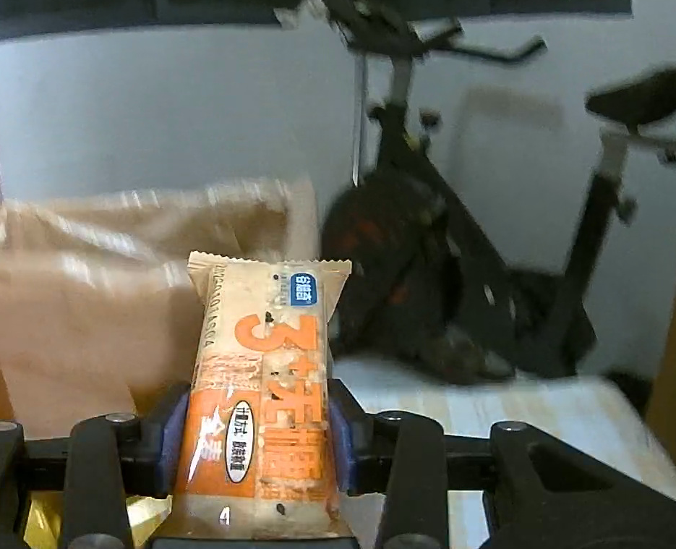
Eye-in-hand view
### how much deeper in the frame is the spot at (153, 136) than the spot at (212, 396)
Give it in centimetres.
114.9cm

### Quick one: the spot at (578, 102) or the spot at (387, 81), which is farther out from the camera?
the spot at (387, 81)

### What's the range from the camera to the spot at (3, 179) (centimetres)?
101.9cm

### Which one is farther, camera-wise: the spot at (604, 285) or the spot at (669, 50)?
the spot at (604, 285)

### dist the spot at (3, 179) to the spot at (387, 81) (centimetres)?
119.5cm

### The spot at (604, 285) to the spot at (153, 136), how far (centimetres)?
119.6cm

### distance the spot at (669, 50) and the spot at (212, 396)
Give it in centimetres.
125.9cm

